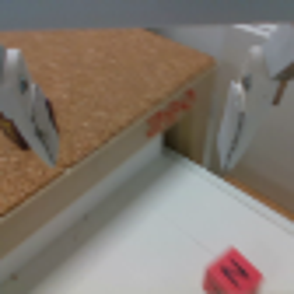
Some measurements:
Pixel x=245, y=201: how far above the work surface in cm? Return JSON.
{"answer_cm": 0.0}
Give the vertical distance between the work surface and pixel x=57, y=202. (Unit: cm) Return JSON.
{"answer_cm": 8.3}
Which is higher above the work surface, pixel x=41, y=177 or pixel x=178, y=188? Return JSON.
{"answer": "pixel x=41, y=177"}
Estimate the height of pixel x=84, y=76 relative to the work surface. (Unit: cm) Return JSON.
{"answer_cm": 11.2}
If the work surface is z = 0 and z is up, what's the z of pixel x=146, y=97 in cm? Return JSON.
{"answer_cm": 11.1}
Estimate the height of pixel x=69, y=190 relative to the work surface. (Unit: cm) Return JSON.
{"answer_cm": 8.7}
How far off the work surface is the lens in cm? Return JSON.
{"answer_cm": 32.4}
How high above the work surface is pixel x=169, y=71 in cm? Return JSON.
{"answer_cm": 11.2}
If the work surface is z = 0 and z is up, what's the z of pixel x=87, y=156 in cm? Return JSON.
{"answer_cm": 10.7}
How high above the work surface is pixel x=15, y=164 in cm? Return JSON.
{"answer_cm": 11.0}
